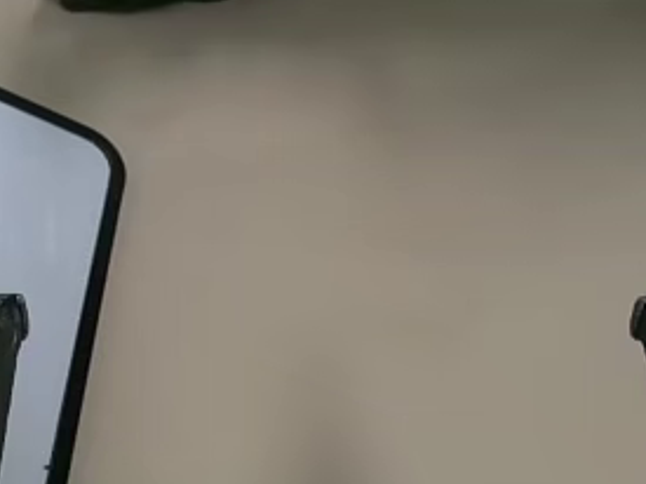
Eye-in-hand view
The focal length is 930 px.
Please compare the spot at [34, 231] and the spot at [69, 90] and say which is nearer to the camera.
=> The spot at [34, 231]
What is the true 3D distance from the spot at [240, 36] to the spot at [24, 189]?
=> 9.3 cm
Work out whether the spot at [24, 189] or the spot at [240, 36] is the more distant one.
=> The spot at [240, 36]
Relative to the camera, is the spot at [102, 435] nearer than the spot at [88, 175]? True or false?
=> True
